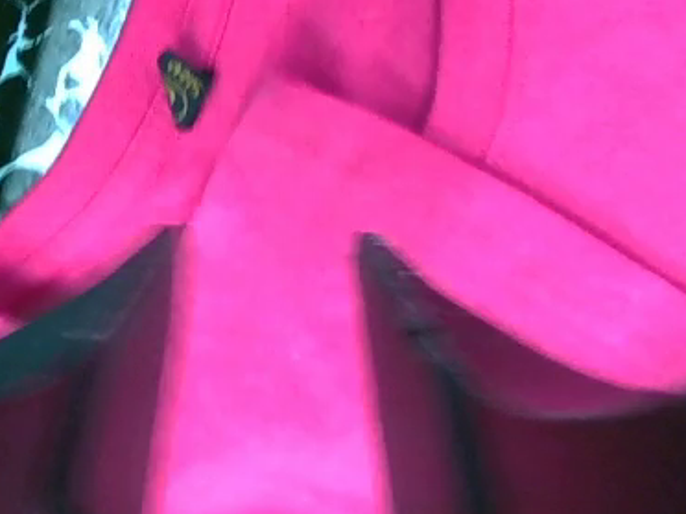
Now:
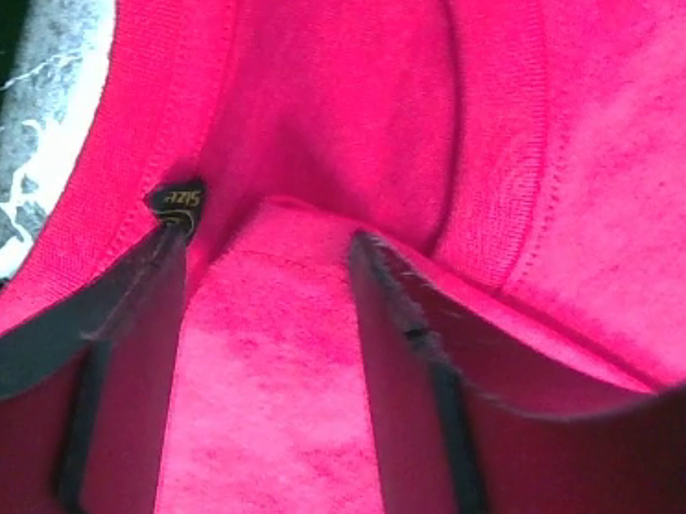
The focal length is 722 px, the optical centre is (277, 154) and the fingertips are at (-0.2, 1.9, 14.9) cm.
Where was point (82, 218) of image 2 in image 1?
[117, 105]
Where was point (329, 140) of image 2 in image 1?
[330, 29]
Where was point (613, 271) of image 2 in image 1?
[578, 144]
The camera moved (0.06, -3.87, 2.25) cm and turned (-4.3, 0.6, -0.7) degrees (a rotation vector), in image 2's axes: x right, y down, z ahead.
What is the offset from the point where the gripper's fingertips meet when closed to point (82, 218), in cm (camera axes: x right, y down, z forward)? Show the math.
In image 1: (117, 105)
Lens distortion: small
Without the rotation = (117, 105) rotated by (4.3, -0.6, 0.7) degrees = (109, 48)
Parallax in y = 48 - 218 = -170 px
Pixels from centre = 48 - 154 = -106 px
Depth = (focal length × move down - pixels from centre × move ahead) / parallax = (722 × (-3.87) - (-106) × 2.25) / (-170) = (-2794.14 - (-238.5)) / (-170) = -2555.64 / (-170) = 15.0 cm
Right of the camera = (x - centre x) × depth / focal length = (82 - 277) × 15.0 / 722 = -4.1 cm
Down from the camera = (y - centre y) × depth / focal length = (218 - 154) × 15.0 / 722 = 1.3 cm
From the fingertips = (right, down, depth) - fingertips = (-4.1, 1.3, 15.0) - (-0.2, 1.9, 14.9) = (-3.9, -0.6, 0.1) cm
Would the fingertips close on that exact spot? maybe
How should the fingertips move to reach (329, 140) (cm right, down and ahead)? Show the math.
In image 1: (330, 29)
Lens distortion: small
Without the rotation = (330, 29) rotated by (4.3, -0.6, 0.7) degrees = (325, -27)
Parallax in y = -27 - 140 = -167 px
Pixels from centre = -27 - 154 = -181 px
Depth = (focal length × move down - pixels from centre × move ahead) / parallax = (722 × (-3.87) - (-181) × 2.25) / (-167) = (-2794.14 - (-407.25)) / (-167) = -2386.89 / (-167) = 14.3 cm
Right of the camera = (x - centre x) × depth / focal length = (329 - 277) × 14.3 / 722 = 1.0 cm
Down from the camera = (y - centre y) × depth / focal length = (140 - 154) × 14.3 / 722 = -0.3 cm
From the fingertips = (right, down, depth) - fingertips = (1.0, -0.3, 14.3) - (-0.2, 1.9, 14.9) = (1.2, -2.2, -0.6) cm
Would the fingertips close on that exact spot? no
